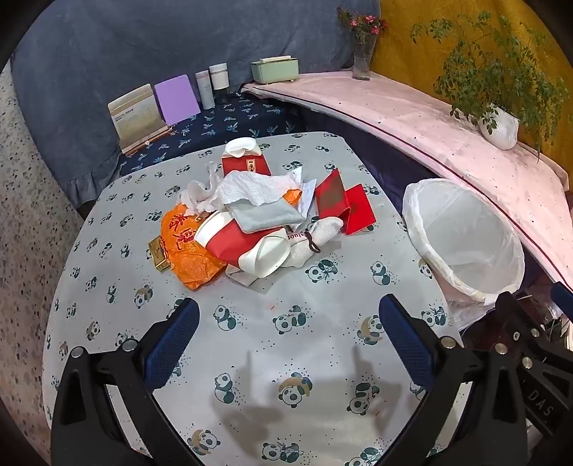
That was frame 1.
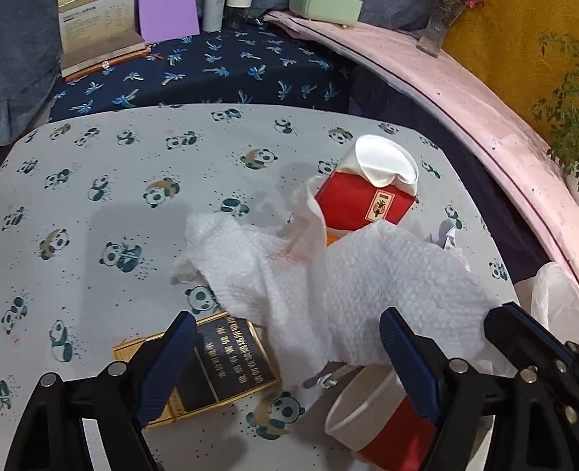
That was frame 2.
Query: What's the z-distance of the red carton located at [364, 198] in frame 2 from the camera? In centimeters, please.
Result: 19.3
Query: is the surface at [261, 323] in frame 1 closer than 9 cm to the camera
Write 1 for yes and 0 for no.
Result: 0
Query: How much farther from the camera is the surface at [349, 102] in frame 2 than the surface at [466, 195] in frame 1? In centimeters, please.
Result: 37.9
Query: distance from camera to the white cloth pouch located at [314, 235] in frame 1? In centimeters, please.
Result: 24.8
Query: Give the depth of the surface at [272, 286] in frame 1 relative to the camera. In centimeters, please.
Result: 25.3
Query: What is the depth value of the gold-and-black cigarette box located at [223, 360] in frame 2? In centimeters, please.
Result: 14.8
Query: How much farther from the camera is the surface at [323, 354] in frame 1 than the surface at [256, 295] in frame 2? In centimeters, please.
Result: 3.9
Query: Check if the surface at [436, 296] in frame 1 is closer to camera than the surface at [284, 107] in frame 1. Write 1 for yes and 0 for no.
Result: 1
